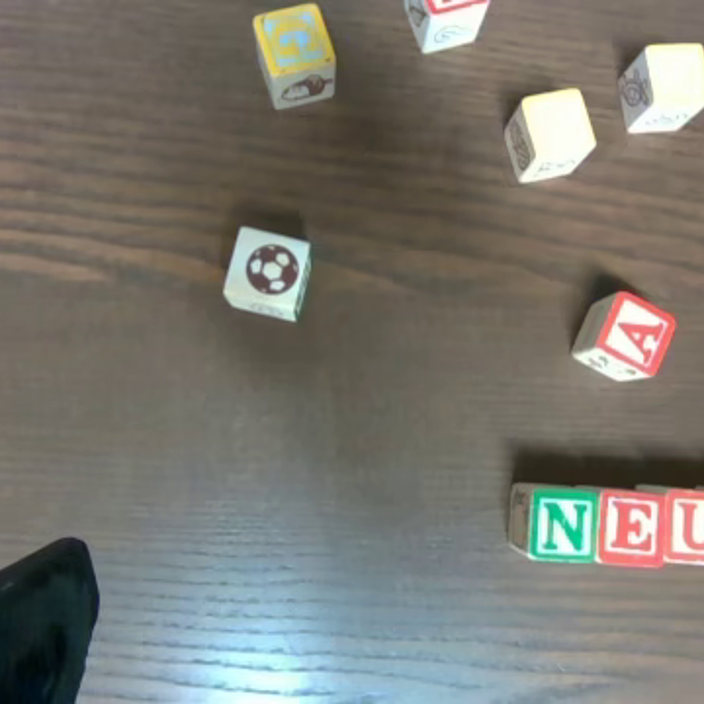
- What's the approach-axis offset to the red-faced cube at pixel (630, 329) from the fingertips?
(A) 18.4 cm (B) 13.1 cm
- A
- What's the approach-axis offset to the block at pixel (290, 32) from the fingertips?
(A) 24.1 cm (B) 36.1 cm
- A
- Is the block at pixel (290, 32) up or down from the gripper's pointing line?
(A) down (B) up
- B
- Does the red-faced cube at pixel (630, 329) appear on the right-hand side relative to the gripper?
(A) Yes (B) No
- A
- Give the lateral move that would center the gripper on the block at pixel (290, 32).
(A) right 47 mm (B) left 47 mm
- B
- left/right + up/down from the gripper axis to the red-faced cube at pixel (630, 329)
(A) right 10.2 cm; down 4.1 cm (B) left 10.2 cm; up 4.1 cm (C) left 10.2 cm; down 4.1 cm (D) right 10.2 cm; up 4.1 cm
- A
